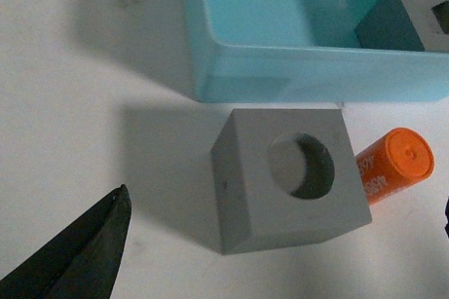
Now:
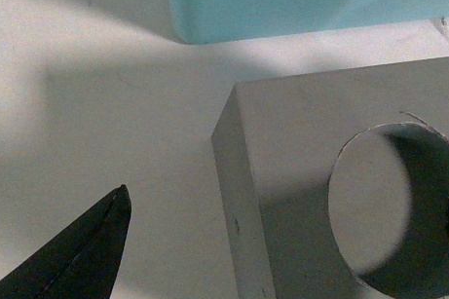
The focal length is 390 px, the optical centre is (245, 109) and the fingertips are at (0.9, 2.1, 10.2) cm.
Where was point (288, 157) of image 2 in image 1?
[254, 139]
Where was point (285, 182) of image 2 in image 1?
[252, 149]
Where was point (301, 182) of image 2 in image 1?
[259, 150]
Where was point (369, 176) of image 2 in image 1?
[288, 157]
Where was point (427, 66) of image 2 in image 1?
[313, 112]
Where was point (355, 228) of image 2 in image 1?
[280, 177]
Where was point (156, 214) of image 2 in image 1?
[177, 188]
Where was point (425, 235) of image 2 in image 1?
[311, 182]
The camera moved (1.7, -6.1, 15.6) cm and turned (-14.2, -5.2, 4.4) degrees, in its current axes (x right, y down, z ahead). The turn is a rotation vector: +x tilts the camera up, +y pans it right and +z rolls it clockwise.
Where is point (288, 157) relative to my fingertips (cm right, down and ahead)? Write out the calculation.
Match in image 1: (254, 139)
Lens distortion: small
Corrected for the turn = (254, 139) rotated by (14.2, 5.2, -4.4) degrees = (289, 39)
Parallax in y = 39 - 157 = -118 px
Pixels from centre = 39 - 109 = -70 px
Depth = (focal length * move down - pixels from centre * move ahead) / parallax = (390 * (-6.1) - (-70) * 15.6) / (-118) = (-2379 - (-1092)) / (-118) = -1287 / (-118) = 10.9 cm
Right of the camera = (x - centre x) * depth / focal length = (288 - 245) * 10.9 / 390 = 1.2 cm
Down from the camera = (y - centre y) * depth / focal length = (157 - 109) * 10.9 / 390 = 1.3 cm
From the fingertips = (right, down, depth) - fingertips = (1.2, 1.3, 10.9) - (0.9, 2.1, 10.2) = (0.3, -0.8, 0.7) cm
Between the fingers? maybe
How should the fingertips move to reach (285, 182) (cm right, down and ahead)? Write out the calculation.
Match in image 1: (252, 149)
Lens distortion: small
Corrected for the turn = (252, 149) rotated by (14.2, 5.2, -4.4) degrees = (287, 50)
Parallax in y = 50 - 182 = -132 px
Pixels from centre = 50 - 109 = -59 px
Depth = (focal length * move down - pixels from centre * move ahead) / parallax = (390 * (-6.1) - (-59) * 15.6) / (-132) = (-2379 - (-920.4)) / (-132) = -1458.6 / (-132) = 11.0 cm
Right of the camera = (x - centre x) * depth / focal length = (285 - 245) * 11.0 / 390 = 1.1 cm
Down from the camera = (y - centre y) * depth / focal length = (182 - 109) * 11.0 / 390 = 2.1 cm
From the fingertips = (right, down, depth) - fingertips = (1.1, 2.1, 11.0) - (0.9, 2.1, 10.2) = (0.2, 0.0, 0.8) cm
Between the fingers? maybe
